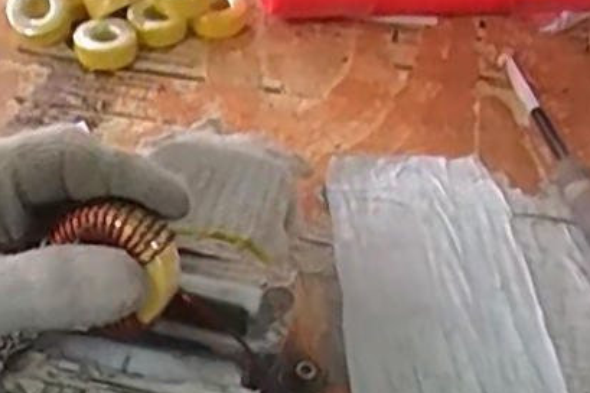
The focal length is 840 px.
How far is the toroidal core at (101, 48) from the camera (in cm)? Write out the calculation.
Edge pixels: (72, 45), (138, 45)
True span ≈ 5.2 cm
Apparent span = 138 - 72 = 66 px
Depth = focal length · true span / apparent span = 840 · 5.2 / 66 = 66.2 cm
